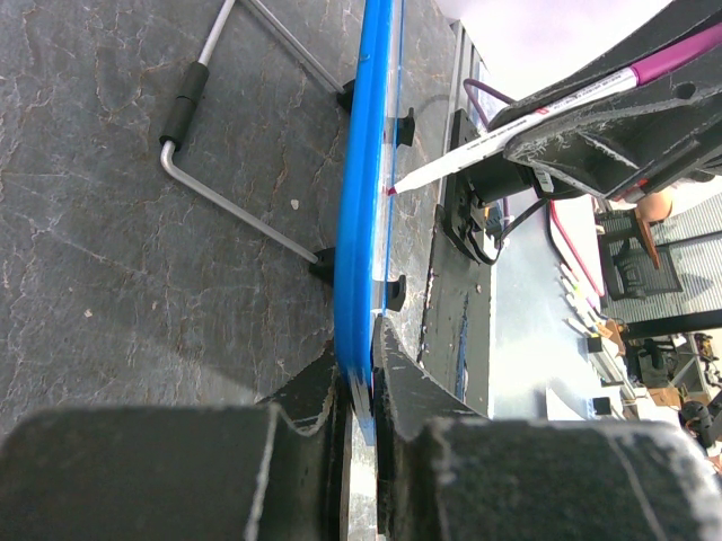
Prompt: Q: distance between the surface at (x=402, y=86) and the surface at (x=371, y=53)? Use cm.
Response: About 38.3 cm

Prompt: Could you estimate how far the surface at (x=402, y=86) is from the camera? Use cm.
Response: About 44.2 cm

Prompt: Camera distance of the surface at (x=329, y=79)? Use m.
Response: About 0.336 m

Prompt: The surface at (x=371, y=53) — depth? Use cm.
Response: About 8.8 cm

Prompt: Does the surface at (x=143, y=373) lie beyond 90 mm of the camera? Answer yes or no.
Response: Yes

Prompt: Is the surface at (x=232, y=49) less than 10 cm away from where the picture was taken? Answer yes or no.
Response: No

